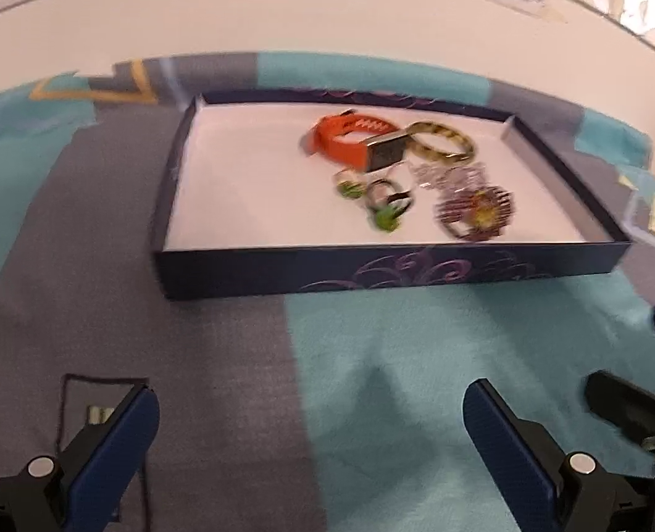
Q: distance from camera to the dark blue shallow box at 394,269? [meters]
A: Depth: 0.177 m.
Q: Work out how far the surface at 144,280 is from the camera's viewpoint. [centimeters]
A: 17.4 cm.
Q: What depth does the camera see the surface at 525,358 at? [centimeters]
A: It's about 16.8 cm away.
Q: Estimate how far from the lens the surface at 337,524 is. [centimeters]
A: 11.1 cm.
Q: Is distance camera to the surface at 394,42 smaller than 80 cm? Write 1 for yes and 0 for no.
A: 1
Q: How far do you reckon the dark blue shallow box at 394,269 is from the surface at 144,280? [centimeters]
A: ~12.3 cm
